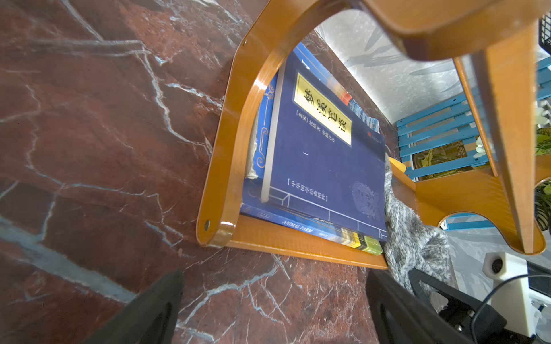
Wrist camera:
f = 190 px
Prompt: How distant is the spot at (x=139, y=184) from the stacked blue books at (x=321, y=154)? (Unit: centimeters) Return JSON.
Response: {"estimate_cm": 14.1}

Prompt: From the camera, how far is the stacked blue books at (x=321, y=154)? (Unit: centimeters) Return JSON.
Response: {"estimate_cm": 17.6}

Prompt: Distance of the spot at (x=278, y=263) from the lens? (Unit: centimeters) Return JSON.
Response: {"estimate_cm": 17.4}

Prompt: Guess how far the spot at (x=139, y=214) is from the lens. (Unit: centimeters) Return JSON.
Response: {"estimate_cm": 11.7}

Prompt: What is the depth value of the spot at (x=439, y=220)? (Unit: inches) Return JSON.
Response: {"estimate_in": 15.0}

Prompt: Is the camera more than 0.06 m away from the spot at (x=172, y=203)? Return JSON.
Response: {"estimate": true}

